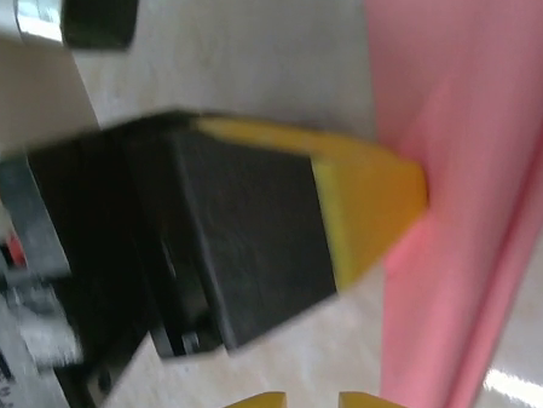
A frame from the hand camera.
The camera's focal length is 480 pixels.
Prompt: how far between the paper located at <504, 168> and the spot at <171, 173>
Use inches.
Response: approx 3.2 in

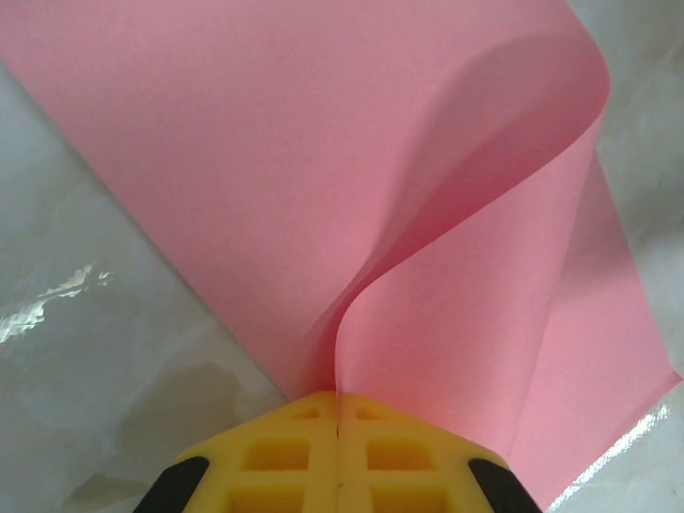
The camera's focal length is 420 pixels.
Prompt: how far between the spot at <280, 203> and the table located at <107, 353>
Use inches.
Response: approx 1.7 in

